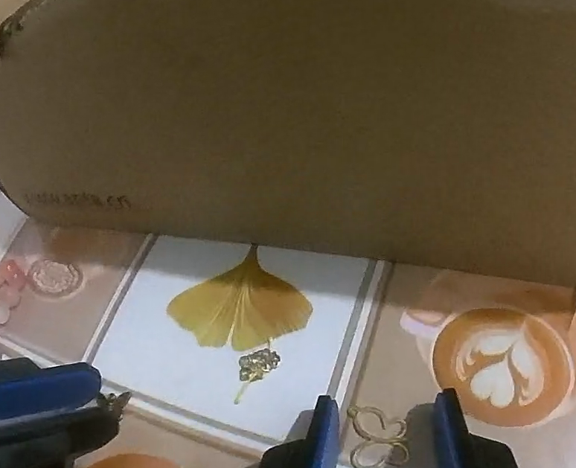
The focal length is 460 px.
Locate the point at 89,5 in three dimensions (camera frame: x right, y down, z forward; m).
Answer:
(-0.052, -0.058, 0.098)

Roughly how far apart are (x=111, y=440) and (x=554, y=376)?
0.465 feet

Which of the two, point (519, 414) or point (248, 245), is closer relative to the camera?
point (519, 414)

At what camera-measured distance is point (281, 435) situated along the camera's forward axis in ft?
0.404

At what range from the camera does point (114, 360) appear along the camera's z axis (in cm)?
15.4

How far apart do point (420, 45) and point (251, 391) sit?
0.106 meters

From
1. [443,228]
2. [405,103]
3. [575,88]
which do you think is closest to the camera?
[575,88]

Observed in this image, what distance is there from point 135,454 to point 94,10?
128 mm

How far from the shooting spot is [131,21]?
3.94 inches

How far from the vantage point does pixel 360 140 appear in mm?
112

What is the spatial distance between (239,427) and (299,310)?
43 mm

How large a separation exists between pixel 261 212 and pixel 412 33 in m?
0.083

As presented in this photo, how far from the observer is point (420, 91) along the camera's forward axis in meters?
0.094

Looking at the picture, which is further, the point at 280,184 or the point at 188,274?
the point at 188,274

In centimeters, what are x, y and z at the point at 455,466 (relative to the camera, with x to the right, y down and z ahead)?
(3.2, 4.6, 7.8)

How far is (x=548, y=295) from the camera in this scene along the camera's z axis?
0.130 metres

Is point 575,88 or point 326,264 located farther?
point 326,264

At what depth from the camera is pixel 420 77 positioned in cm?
9.1

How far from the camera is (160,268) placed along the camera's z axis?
176 mm

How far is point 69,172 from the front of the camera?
0.168 metres

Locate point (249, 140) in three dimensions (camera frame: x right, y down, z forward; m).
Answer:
(-0.011, -0.026, 0.125)

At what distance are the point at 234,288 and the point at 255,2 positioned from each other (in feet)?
0.327

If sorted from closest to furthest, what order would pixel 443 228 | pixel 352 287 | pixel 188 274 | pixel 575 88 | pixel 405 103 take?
pixel 575 88 → pixel 405 103 → pixel 443 228 → pixel 352 287 → pixel 188 274
